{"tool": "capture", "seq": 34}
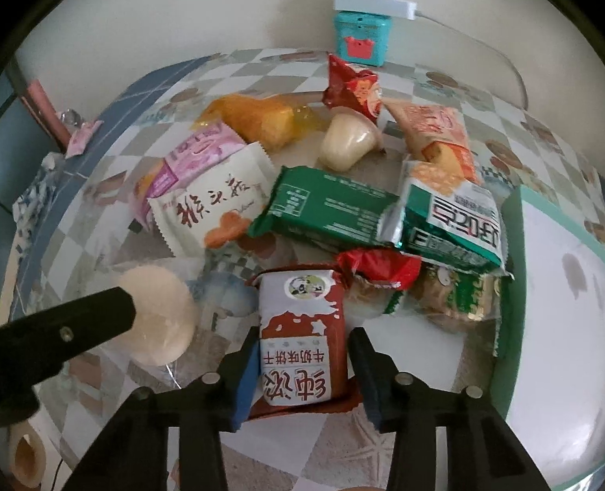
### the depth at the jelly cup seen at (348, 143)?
153 millimetres

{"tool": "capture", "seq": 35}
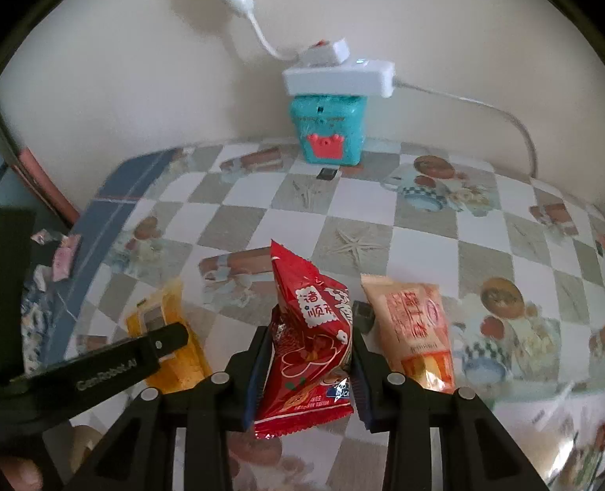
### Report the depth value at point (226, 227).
254 millimetres

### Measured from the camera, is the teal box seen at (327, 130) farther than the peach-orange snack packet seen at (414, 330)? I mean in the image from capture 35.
Yep

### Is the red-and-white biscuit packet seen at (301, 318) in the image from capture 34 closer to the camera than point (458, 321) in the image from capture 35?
Yep

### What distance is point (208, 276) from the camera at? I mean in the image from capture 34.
145 millimetres

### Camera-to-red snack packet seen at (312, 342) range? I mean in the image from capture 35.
96 millimetres

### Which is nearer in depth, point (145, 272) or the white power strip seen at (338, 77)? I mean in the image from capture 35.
The white power strip seen at (338, 77)

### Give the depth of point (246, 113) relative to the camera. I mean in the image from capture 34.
161 millimetres

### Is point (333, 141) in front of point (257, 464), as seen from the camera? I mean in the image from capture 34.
Nope

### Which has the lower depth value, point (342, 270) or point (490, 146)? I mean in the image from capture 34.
Point (342, 270)

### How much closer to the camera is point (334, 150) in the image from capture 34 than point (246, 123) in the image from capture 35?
186 millimetres

